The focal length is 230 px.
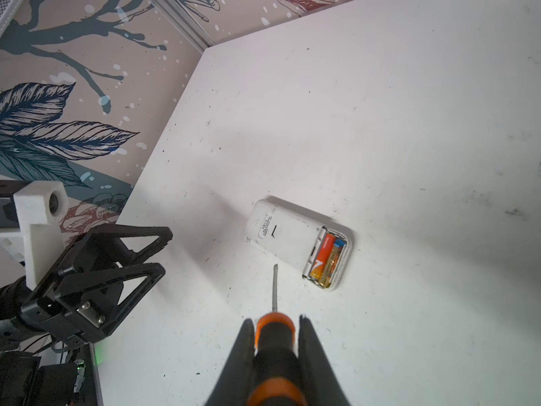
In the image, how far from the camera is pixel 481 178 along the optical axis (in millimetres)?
168

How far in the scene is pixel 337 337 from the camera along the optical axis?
0.643 feet

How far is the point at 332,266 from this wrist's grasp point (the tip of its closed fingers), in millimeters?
125

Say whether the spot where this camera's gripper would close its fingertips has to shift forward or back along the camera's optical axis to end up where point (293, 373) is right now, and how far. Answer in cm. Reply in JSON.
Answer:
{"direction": "back", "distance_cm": 2.9}

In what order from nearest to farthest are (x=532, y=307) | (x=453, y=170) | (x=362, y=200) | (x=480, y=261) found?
(x=532, y=307) → (x=480, y=261) → (x=453, y=170) → (x=362, y=200)

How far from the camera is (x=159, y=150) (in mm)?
616

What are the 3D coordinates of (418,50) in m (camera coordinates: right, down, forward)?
(0.158, -0.152, 0.236)

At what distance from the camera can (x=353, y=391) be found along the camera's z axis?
0.581 feet

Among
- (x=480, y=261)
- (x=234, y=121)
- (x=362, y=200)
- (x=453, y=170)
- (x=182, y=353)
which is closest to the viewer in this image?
(x=480, y=261)

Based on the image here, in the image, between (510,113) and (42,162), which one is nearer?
(510,113)

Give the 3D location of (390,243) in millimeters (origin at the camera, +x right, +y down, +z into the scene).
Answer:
(103, 32, 194)

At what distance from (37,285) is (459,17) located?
469 mm

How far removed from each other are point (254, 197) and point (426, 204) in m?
0.203

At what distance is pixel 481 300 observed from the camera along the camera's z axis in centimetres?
14.8

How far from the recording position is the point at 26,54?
1.637 ft

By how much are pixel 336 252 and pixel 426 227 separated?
7.5 centimetres

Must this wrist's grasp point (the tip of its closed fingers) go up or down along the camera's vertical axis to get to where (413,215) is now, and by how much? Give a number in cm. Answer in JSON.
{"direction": "up", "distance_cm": 3.9}

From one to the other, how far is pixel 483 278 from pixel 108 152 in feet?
2.578

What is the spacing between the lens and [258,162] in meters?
0.341

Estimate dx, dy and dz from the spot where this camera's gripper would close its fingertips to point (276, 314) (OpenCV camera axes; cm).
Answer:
(0.1, -0.6, 0.1)

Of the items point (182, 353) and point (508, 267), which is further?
point (182, 353)

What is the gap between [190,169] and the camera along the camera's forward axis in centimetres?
46.6

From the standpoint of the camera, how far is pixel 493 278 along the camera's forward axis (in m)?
0.148

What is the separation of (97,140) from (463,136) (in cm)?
76.2

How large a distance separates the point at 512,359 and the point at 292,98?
1.087 ft

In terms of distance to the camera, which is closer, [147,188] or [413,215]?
[413,215]

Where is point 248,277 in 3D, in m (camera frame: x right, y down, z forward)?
(-0.027, 0.085, 0.281)
